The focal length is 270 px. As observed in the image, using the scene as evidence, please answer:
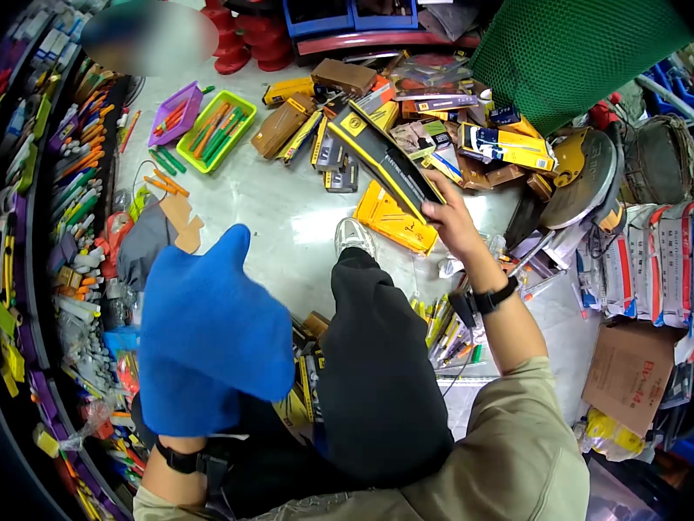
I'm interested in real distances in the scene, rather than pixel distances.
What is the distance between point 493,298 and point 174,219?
97.0 centimetres

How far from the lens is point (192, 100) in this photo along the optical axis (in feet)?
2.35

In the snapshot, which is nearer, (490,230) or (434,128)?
(434,128)

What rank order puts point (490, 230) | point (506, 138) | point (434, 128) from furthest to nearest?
point (490, 230), point (434, 128), point (506, 138)

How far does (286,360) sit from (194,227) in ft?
2.35

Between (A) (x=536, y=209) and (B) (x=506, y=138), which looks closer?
(B) (x=506, y=138)

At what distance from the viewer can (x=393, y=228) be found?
74.4 cm

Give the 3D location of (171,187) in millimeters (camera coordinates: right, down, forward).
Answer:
(-658, -269, 816)

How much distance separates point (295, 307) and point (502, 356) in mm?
579

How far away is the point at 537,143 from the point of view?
0.59 m

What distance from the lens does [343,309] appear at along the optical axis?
44.2 centimetres

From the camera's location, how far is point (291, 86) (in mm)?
735

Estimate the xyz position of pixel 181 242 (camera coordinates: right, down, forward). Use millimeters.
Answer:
(-572, -62, 794)

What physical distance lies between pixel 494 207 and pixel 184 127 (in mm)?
1136

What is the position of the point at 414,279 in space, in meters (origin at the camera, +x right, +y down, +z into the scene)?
(0.207, 0.058, 0.797)

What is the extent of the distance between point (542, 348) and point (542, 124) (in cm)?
63.9

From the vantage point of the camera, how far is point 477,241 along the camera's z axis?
0.35 m

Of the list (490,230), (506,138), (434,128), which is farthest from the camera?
(490,230)

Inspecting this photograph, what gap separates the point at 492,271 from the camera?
14.10 inches

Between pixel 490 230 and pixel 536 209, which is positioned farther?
pixel 490 230

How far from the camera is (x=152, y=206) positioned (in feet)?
2.62

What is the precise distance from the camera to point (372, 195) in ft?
2.42

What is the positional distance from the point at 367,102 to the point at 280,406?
35.37 inches
